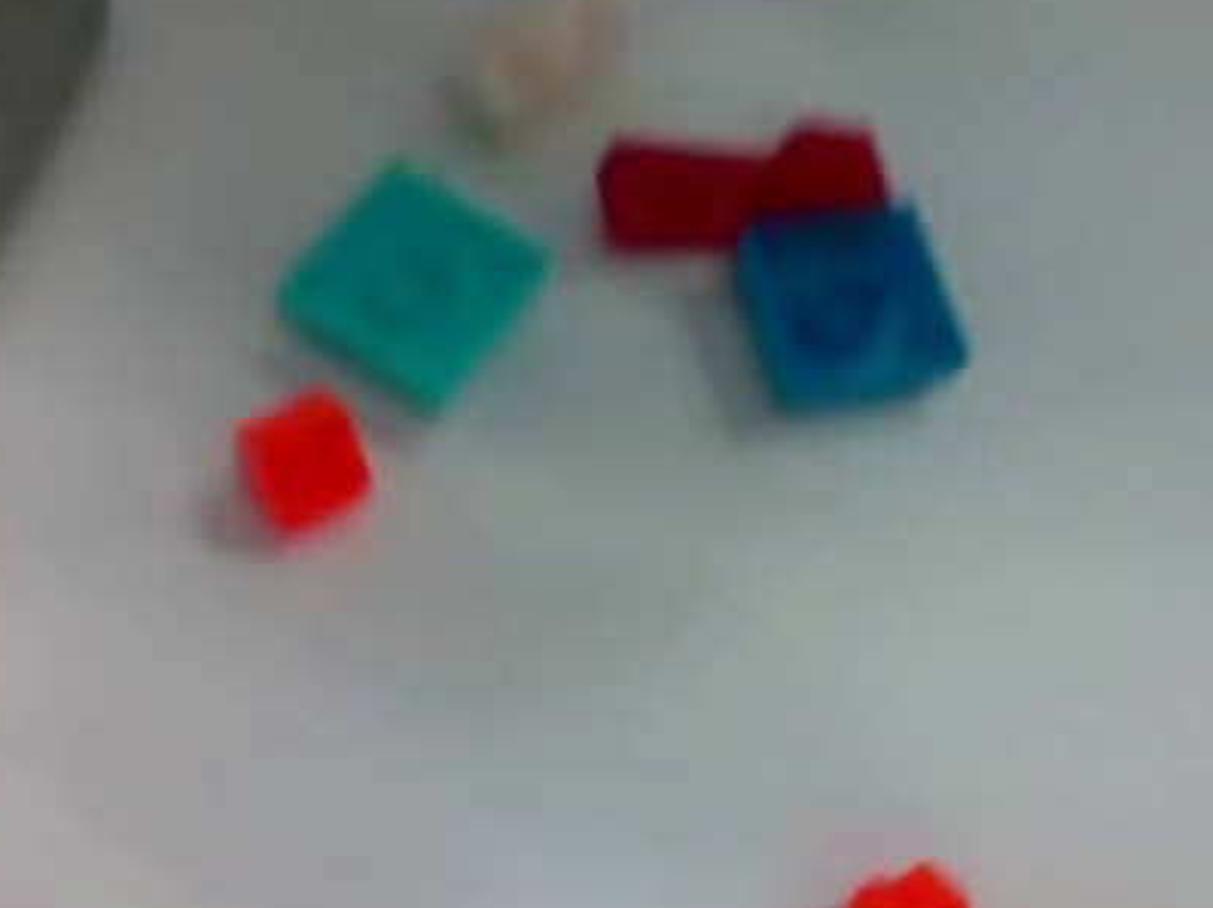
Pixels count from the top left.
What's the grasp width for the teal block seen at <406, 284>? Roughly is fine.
around 3 centimeters

